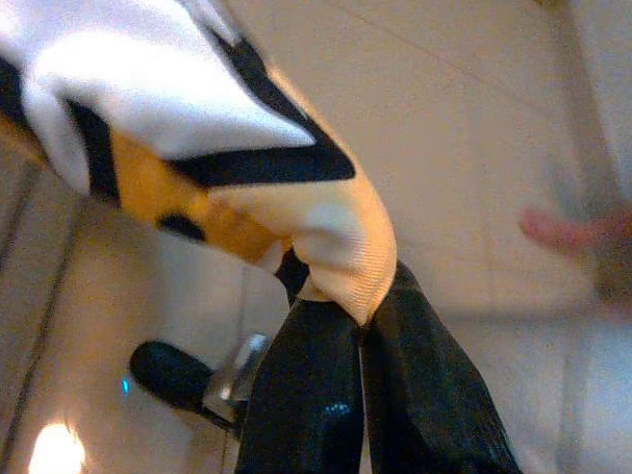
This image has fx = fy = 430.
As far as I can tell, the point at (174, 80) is 77 mm from the camera.
The offset in depth of the point at (22, 457) relative to the point at (250, 99) is 425 mm.
The front-to-back separation from the point at (389, 307) back to the point at (593, 295) is 919 mm.
The depth of the point at (556, 241) is 994 mm.
As far as I can tell, the point at (504, 263) is 904 mm from the camera.
